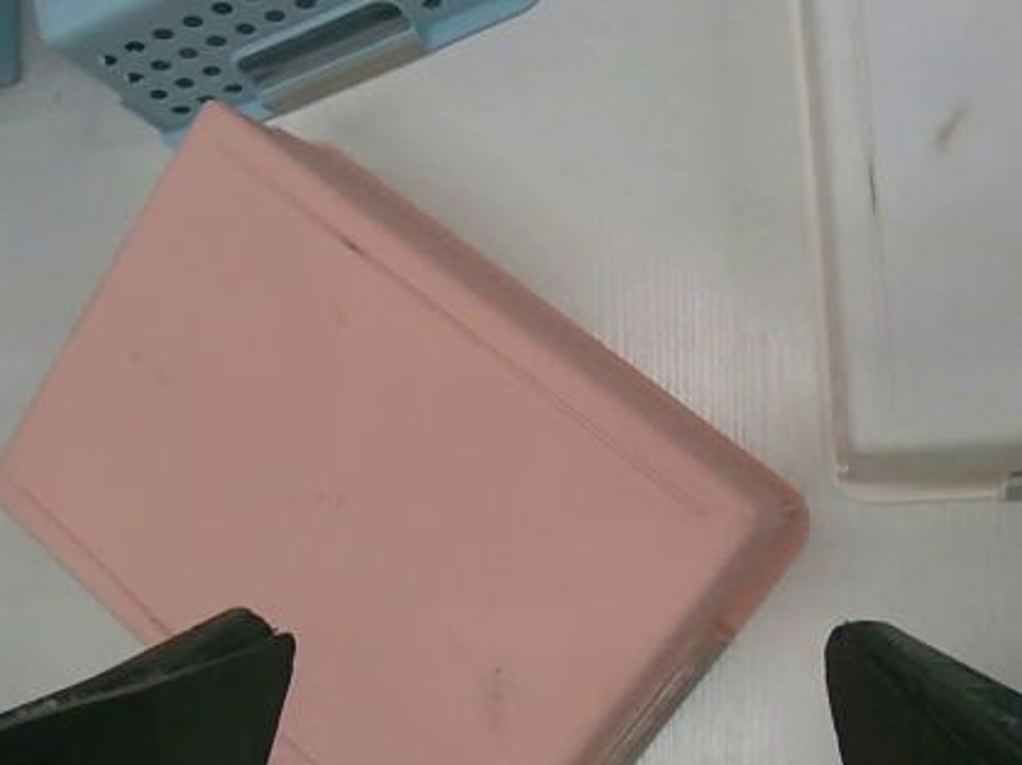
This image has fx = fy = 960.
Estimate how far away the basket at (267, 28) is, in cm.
39.1
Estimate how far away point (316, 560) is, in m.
0.353
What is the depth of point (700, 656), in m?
0.388
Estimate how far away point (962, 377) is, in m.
0.291
